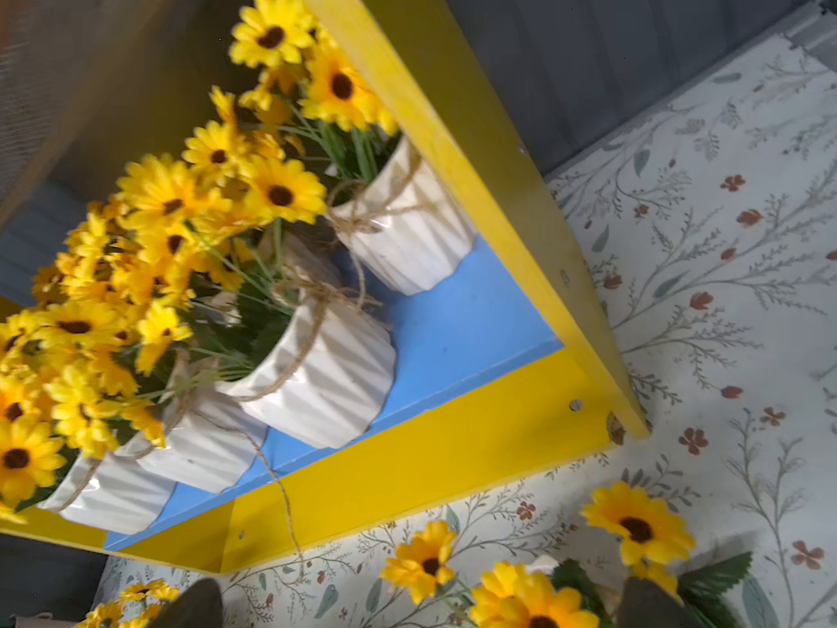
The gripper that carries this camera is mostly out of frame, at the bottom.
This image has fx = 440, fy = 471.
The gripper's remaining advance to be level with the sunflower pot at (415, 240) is 8.7in.
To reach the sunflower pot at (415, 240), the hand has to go left.
